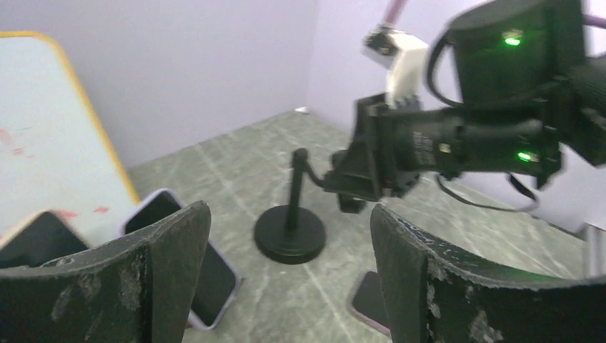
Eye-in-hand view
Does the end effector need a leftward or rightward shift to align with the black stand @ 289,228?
Easy: left.
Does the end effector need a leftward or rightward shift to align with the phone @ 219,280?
Easy: left.
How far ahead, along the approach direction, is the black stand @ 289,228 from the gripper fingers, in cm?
Still 14.8 cm.
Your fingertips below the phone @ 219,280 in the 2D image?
No.
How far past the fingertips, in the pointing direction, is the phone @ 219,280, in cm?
Around 4.7 cm forward.
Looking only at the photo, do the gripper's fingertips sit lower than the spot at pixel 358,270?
No.
